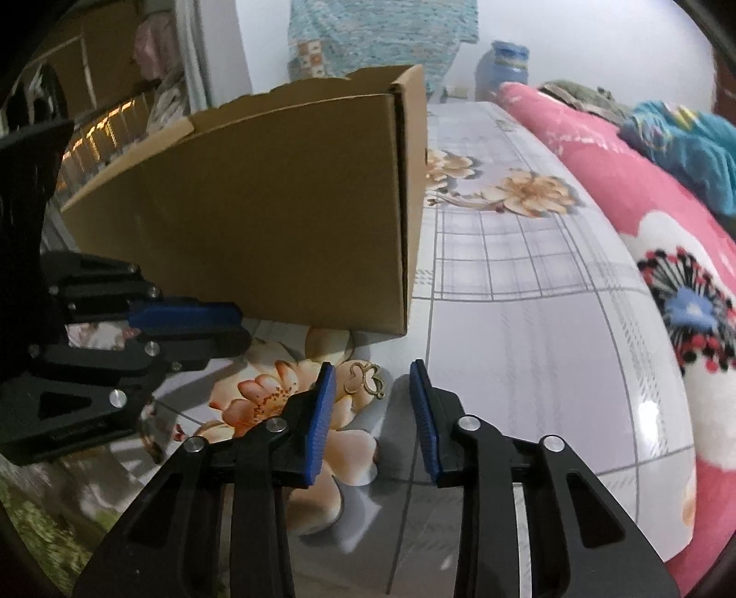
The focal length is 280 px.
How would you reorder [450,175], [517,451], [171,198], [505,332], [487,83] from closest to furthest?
[517,451] → [171,198] → [505,332] → [450,175] → [487,83]

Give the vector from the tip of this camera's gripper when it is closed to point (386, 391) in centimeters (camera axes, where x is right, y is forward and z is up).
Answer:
(0.3, -0.4, -0.5)

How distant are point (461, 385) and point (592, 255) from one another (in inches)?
4.93

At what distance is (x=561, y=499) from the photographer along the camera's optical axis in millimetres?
44

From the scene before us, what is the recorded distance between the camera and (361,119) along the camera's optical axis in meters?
0.062

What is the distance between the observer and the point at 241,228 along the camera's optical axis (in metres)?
0.100

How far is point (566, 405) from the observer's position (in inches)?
3.85

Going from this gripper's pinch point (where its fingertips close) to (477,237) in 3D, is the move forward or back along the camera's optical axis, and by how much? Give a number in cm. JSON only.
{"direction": "forward", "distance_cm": 5.8}

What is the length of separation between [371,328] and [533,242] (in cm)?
12.5

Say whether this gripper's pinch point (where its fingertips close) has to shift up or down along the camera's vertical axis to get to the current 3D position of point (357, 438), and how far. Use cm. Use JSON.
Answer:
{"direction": "down", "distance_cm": 2.2}

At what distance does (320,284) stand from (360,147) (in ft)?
0.217

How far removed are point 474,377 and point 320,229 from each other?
0.093 metres

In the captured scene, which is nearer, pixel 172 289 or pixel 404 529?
pixel 404 529

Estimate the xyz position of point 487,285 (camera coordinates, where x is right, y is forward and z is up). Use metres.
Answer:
(0.065, 0.156, 0.010)

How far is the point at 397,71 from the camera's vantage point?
199mm

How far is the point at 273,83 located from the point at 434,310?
2.073 metres

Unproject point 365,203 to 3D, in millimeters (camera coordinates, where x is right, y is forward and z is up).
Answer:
(-3, 84, 31)

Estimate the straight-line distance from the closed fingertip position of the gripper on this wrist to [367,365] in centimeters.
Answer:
1.0

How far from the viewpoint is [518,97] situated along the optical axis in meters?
0.481

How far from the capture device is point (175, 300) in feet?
0.375

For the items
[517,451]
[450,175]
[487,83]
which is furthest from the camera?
[487,83]

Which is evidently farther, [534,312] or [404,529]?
[534,312]

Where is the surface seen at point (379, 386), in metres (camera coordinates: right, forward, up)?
(0.001, 0.127, -0.039)

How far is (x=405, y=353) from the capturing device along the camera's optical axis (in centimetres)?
13.7

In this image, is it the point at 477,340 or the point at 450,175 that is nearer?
the point at 477,340

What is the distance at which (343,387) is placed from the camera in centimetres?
12.9

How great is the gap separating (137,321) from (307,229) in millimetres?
93
